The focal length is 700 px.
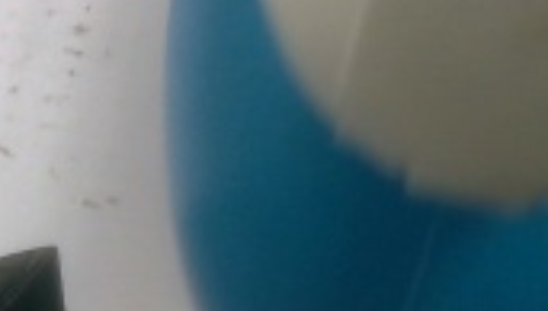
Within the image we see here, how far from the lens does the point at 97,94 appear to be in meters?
0.32

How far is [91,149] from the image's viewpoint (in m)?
0.31

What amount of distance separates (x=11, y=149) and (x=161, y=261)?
0.08 metres

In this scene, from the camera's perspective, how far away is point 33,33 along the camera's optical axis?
0.32 metres

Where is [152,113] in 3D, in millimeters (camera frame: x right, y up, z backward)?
(-54, 18, -314)

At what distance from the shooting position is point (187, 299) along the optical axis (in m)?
0.31

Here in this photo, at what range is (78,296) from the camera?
0.31 metres

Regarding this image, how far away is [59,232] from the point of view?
1.021ft

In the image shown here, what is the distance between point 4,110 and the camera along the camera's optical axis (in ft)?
1.03

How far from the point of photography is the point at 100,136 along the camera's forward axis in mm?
314

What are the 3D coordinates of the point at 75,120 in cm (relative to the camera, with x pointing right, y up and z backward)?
(-8.8, 1.5, -31.4)

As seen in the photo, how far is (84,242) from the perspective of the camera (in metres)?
0.31

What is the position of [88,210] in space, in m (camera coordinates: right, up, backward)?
(-0.083, -0.025, -0.312)
